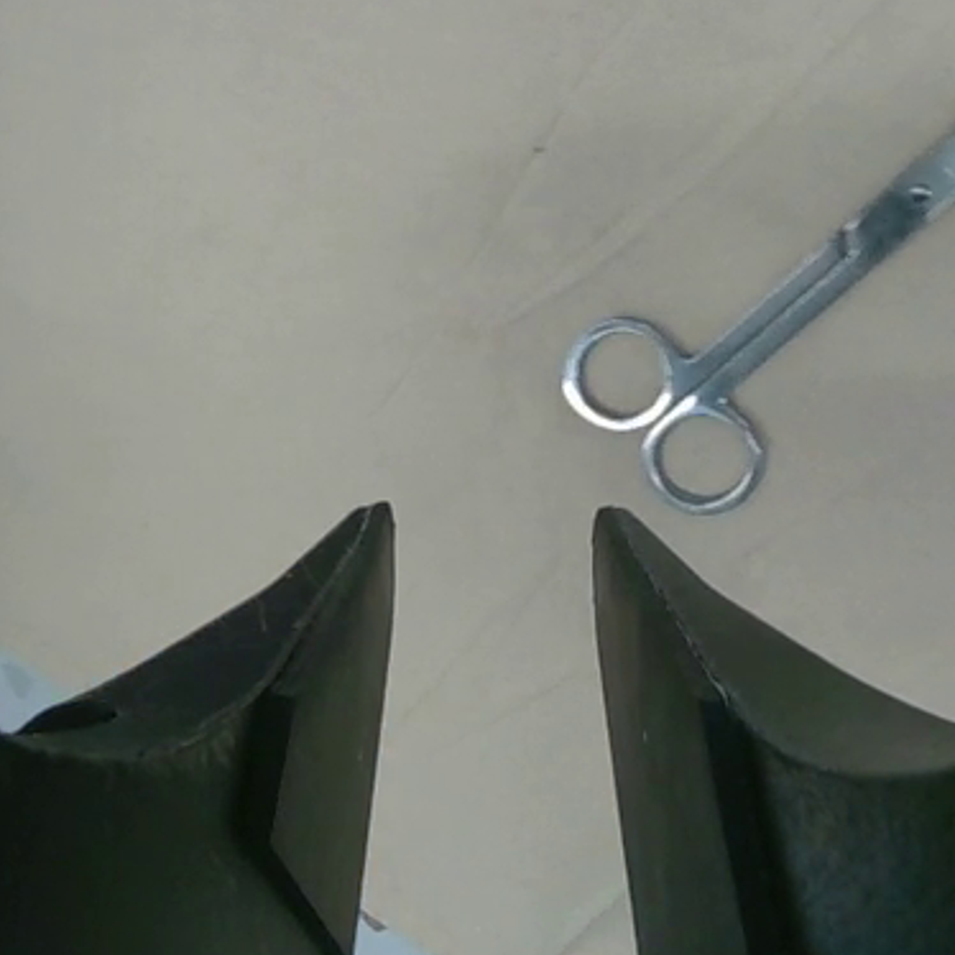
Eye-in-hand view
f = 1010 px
How far across, left or right, is the tan cloth at pixel <164, 164> from the jaws? Tell me briefly.
0.087m left.

If the hand keeps moving straight where it points, how far until the fingertips are level with the tan cloth at pixel <164, 164>? Tell me briefly.
Approximately 0.136m.

Is the separation between the scissors at pixel <698, 384> and the tool tip below 0.06m? (Y/N)
N.

